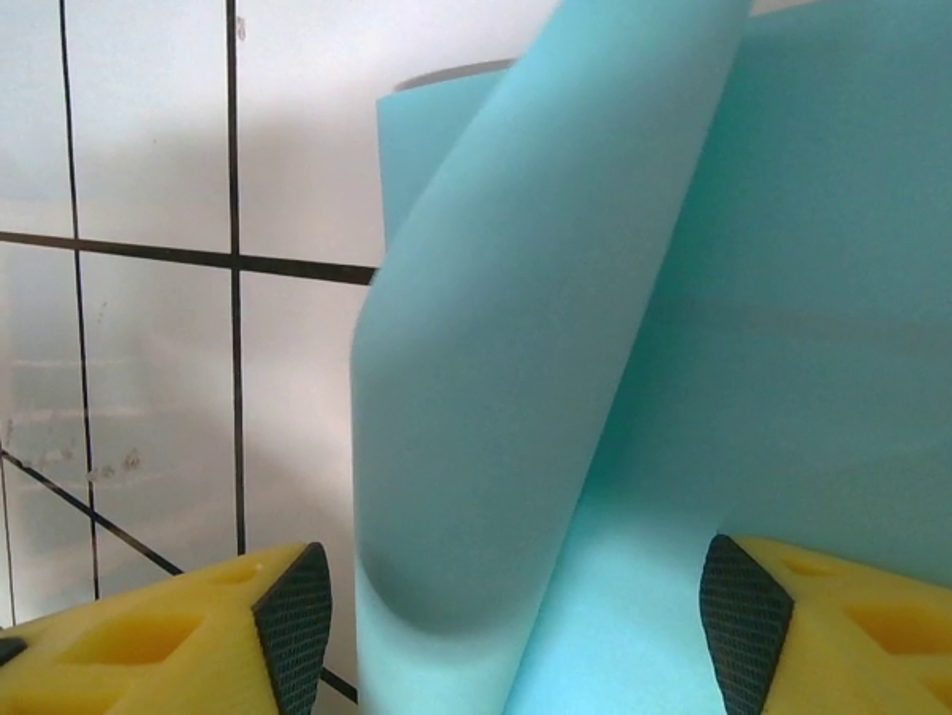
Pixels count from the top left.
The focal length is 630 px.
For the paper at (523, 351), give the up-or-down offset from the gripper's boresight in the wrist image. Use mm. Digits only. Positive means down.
-36
